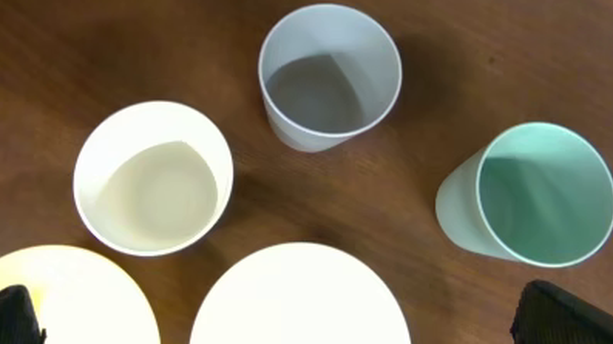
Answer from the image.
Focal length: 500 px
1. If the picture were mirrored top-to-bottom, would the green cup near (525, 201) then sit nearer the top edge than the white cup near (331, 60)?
Yes
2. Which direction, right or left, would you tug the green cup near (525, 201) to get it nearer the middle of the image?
Left
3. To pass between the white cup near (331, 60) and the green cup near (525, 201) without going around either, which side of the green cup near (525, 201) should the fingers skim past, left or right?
Left
